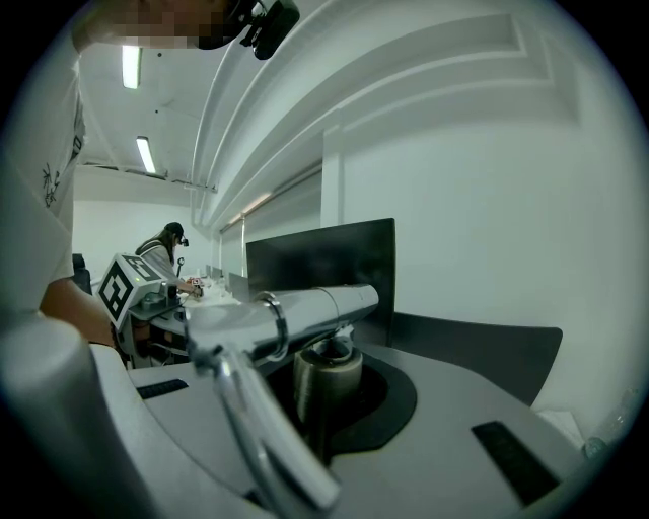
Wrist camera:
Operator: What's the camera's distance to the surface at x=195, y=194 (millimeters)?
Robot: It's roughly 1579 mm from the lens.
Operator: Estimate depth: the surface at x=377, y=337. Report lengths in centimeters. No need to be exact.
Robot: Close to 26 cm.
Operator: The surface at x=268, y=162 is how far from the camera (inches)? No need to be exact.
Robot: Roughly 40 in from the viewpoint.
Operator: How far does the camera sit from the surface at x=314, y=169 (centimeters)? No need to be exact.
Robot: I'd say 91 cm.
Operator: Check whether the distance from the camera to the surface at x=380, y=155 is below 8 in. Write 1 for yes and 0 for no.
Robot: 0
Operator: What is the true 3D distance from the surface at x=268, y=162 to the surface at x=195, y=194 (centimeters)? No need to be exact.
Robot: Estimated: 141 cm.
